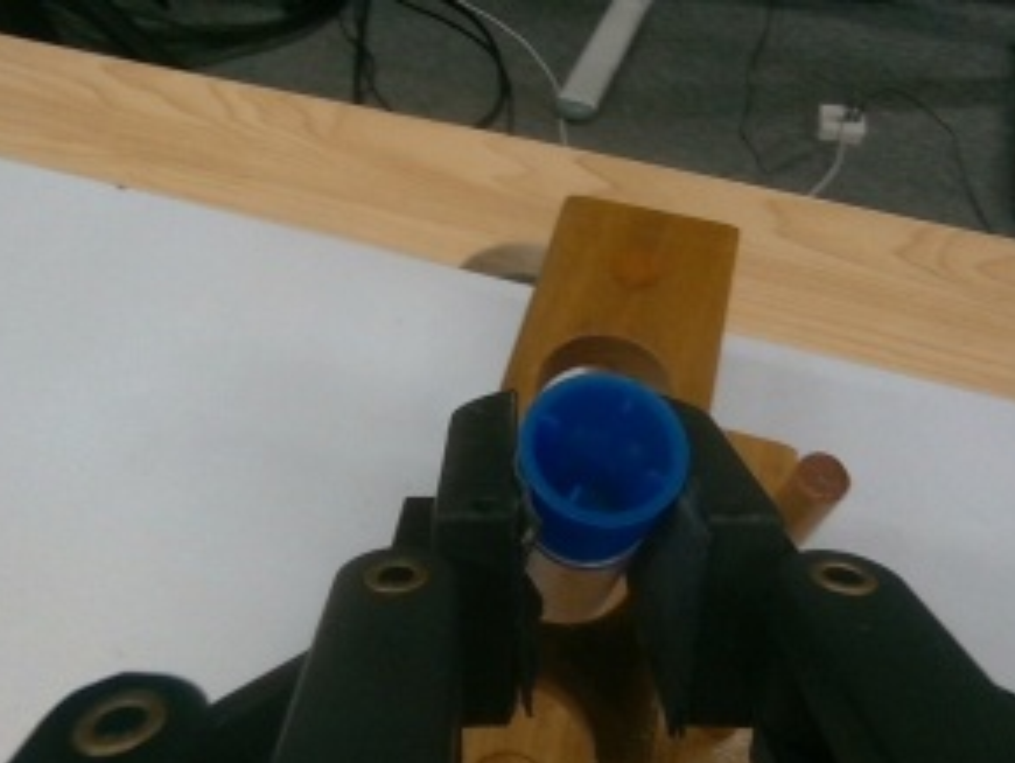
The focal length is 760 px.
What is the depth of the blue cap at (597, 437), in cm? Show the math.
Physical span ≈ 2.1 cm
Opposite edges: (579, 376), (630, 547)
Apparent span = √((630 − 579)² + (547 − 376)²) = 178 px
Depth = focal length × physical span ÷ apparent span = 760 × 2.1 ÷ 178 = 9.0 cm
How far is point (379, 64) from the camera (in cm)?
141.2
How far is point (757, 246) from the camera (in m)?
0.290
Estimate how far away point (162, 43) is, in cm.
133.9
